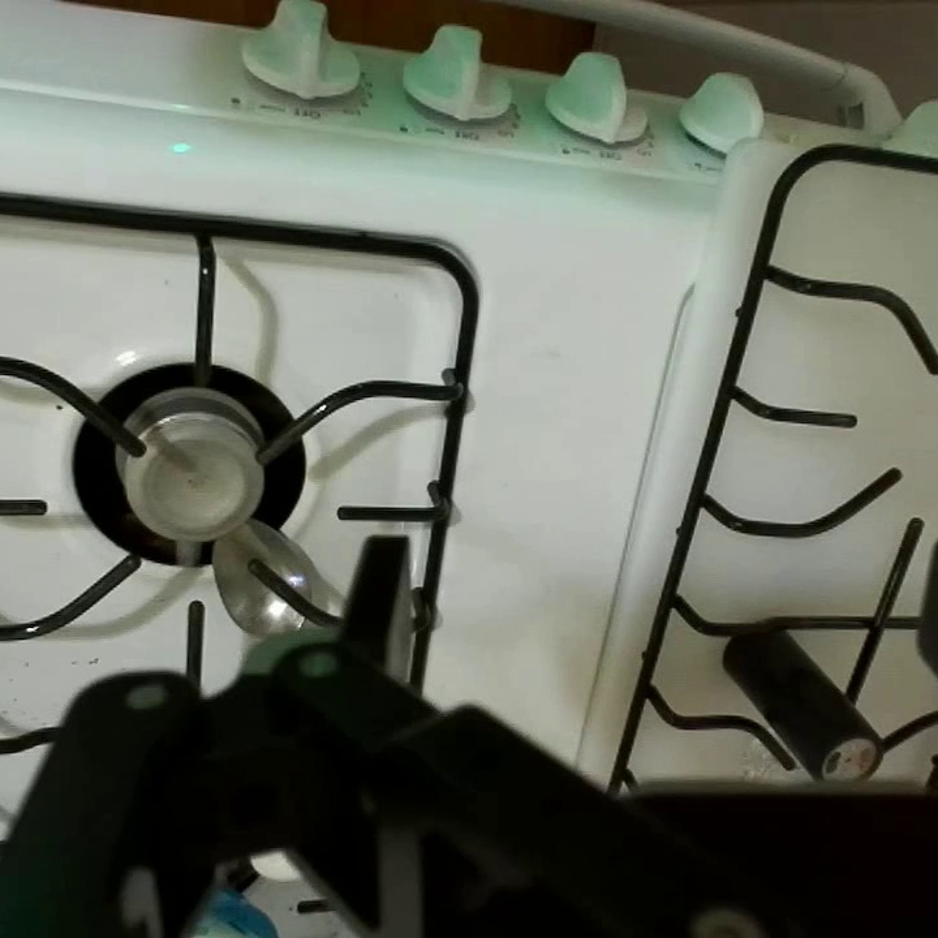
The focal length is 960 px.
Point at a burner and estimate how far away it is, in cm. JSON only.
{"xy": [155, 392], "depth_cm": 41.4}
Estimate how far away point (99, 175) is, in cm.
35.8
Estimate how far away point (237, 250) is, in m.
0.397
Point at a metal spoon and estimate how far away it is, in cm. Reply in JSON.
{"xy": [259, 558], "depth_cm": 43.7}
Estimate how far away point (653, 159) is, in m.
0.448
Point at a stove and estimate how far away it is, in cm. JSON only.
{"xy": [283, 278], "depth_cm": 40.8}
